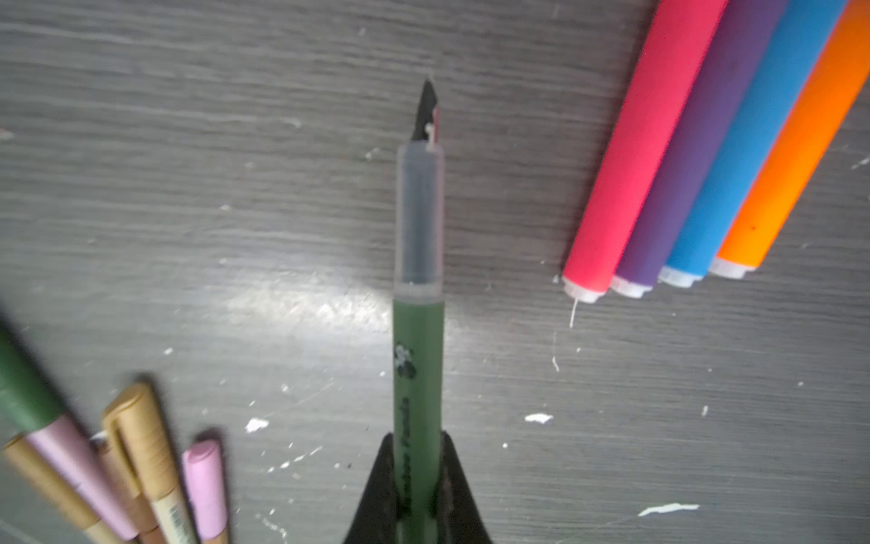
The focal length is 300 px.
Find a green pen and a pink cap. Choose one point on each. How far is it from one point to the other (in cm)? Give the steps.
Green pen: pixel (424, 446), depth ~ 6.7 cm
Pink cap: pixel (200, 459), depth ~ 13.8 cm
Offset in the image plane ~ 10.9 cm
Depth offset = 13.8 - 6.7 = 7.1 cm
Straight-line distance = sqrt(offset in the image plane**2 + depth offset**2) = sqrt(10.9**2 + 7.1**2) = 13.0 cm
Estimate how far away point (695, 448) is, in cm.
15.8
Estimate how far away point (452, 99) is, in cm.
9.6
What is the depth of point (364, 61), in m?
0.091
